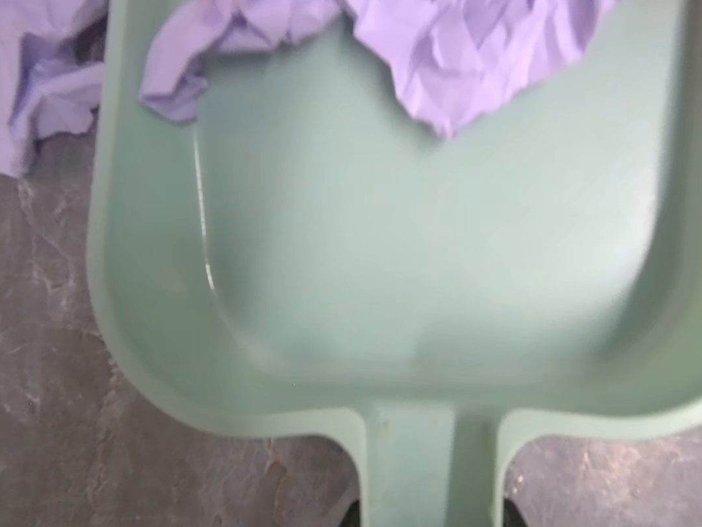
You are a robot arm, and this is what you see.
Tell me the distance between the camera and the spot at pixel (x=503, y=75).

3.8 in

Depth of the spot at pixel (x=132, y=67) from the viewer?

4.3 in

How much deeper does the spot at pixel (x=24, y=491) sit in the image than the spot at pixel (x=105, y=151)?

1.4 in

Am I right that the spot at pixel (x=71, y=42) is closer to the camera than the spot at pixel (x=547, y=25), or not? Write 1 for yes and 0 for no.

0

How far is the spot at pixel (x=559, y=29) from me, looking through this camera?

3.6 in

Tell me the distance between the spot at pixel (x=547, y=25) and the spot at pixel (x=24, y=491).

7.0 in

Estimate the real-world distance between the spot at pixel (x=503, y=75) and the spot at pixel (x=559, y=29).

0.6 in

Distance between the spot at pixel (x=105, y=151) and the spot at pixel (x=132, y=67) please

0.8 in

